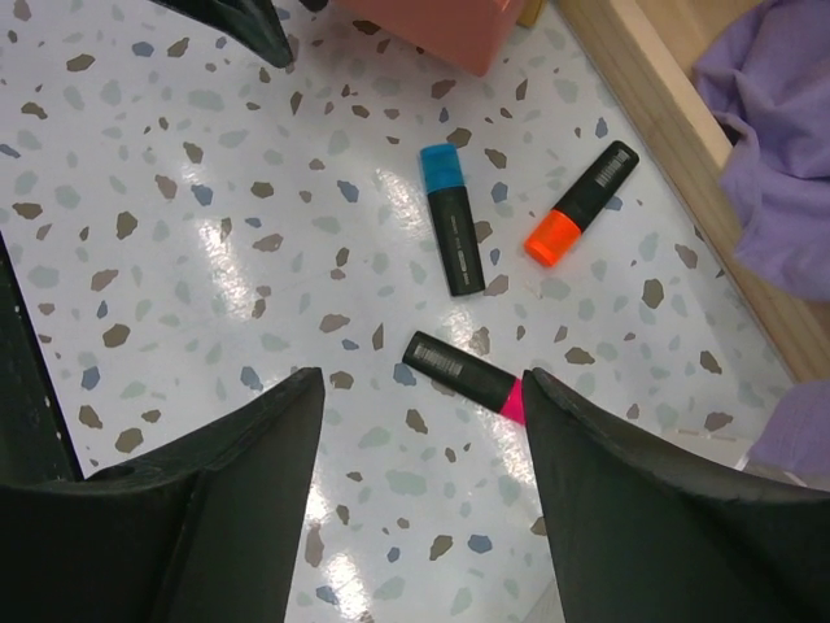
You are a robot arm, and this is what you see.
Measured against the claw, the orange highlighter at [584, 201] lies right.
Measured left/right from the fingertips, the pink highlighter at [468, 375] sits 2.9cm to the right.
The blue cap is positioned to the gripper's right.
